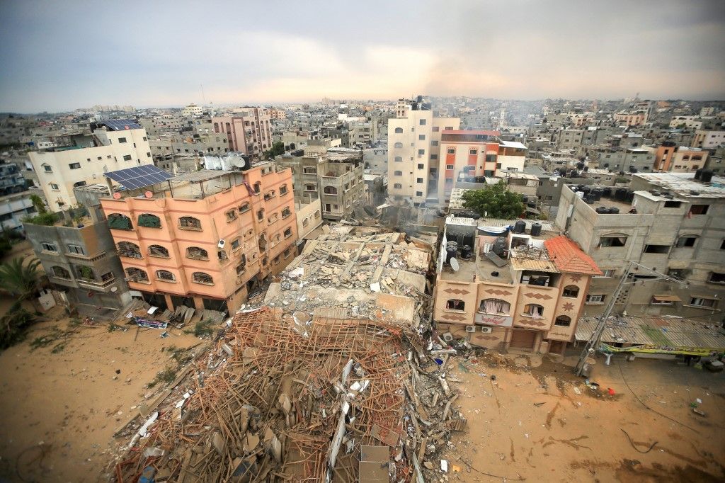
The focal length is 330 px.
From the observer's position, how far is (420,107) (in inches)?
1802

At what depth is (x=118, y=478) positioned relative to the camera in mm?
12852

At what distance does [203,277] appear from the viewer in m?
21.6

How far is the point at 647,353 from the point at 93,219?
34.6 m

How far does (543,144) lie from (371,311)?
64521mm

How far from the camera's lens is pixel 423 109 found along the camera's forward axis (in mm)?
44750

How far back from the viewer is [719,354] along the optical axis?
58.1ft

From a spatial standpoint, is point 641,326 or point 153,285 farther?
point 153,285

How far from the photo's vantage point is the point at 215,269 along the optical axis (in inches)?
825

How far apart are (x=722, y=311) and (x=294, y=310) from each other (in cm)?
2530

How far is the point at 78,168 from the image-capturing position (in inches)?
1297

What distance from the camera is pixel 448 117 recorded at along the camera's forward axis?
167 ft

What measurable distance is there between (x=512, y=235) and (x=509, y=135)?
61.5 meters

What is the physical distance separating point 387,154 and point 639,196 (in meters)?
36.1

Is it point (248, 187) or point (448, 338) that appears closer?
point (448, 338)

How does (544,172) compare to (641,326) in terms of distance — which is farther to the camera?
(544,172)

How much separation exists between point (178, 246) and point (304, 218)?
13.2m

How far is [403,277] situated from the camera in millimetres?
22031

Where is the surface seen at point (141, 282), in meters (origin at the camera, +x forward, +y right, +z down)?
(22.64, -15.26, 2.87)

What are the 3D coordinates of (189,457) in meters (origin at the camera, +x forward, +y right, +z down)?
(12.79, -6.77, 8.46)

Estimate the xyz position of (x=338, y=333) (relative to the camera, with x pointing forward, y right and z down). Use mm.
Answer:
(18156, -1316, 5128)

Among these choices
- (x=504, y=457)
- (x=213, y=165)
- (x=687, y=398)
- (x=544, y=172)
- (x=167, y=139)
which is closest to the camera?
(x=504, y=457)

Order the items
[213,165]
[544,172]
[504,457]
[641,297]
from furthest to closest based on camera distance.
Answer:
[544,172] > [213,165] > [641,297] > [504,457]
